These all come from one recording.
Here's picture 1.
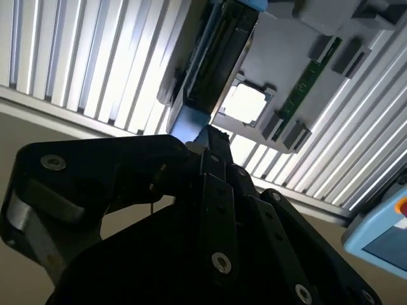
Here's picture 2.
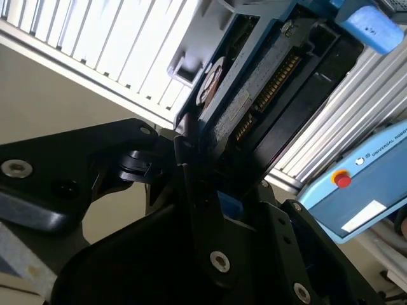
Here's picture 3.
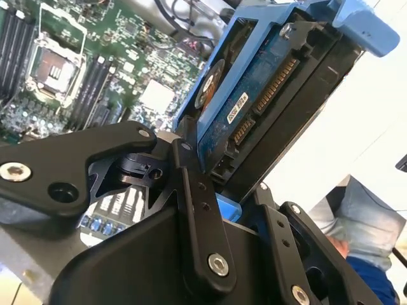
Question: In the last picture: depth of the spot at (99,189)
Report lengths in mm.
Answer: 92 mm.

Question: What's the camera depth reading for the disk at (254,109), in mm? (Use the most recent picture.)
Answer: 100 mm.

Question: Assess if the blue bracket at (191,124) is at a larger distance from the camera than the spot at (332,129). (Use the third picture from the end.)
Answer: No.

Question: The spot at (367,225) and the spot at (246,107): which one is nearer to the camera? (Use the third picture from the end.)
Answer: The spot at (246,107).

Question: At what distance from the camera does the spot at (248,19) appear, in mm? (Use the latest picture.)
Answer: 144 mm.

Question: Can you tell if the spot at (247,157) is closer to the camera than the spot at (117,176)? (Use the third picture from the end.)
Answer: No.

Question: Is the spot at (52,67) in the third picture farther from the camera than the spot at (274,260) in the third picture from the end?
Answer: Yes.

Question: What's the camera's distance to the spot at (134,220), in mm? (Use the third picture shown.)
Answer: 450 mm.

